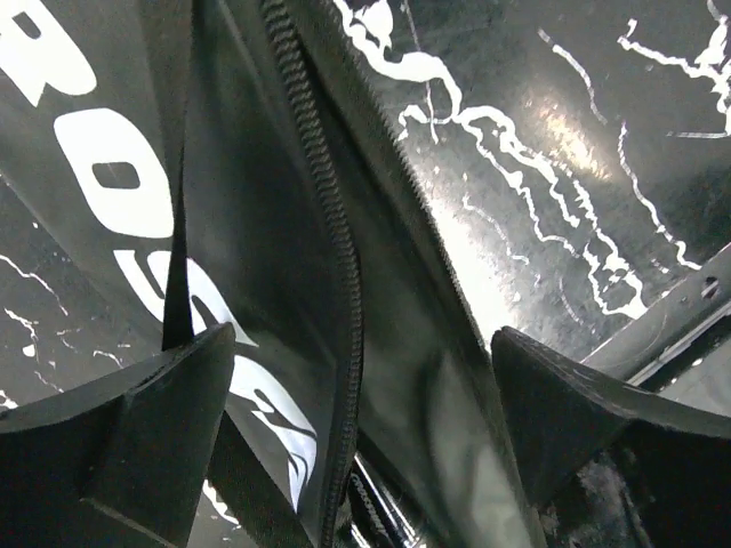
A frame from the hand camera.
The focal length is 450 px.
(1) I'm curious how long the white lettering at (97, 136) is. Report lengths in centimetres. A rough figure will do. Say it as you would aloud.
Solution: Six centimetres
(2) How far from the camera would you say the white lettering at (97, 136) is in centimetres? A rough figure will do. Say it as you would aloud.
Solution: Nineteen centimetres
